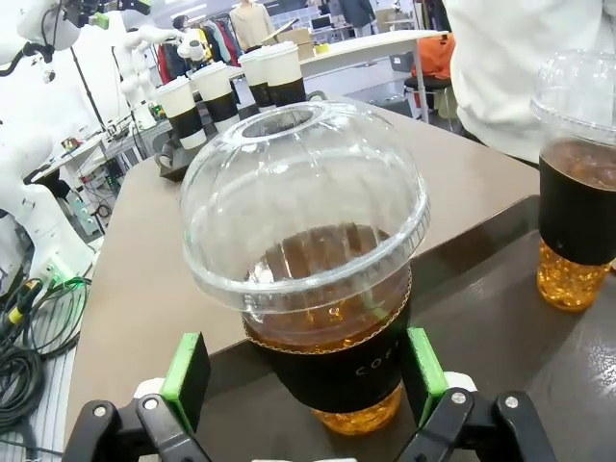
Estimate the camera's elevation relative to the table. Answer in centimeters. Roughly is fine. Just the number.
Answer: 21
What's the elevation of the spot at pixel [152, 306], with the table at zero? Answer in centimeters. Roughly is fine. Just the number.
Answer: 0
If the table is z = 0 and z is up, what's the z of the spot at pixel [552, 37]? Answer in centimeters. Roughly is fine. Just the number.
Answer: 16
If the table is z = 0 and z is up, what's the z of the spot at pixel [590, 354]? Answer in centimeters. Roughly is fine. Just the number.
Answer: 0
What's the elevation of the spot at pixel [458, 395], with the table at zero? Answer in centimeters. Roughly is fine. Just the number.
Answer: 12
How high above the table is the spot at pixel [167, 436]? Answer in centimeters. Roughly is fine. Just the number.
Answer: 14
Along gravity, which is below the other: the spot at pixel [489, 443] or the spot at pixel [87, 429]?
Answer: spot at pixel [489, 443]
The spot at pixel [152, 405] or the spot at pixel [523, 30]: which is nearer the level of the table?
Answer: spot at pixel [152, 405]
